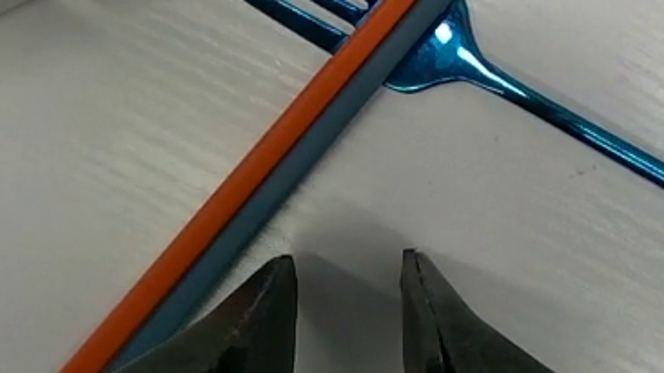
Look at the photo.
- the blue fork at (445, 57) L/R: Right.
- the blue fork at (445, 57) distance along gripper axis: 2.8 centimeters.
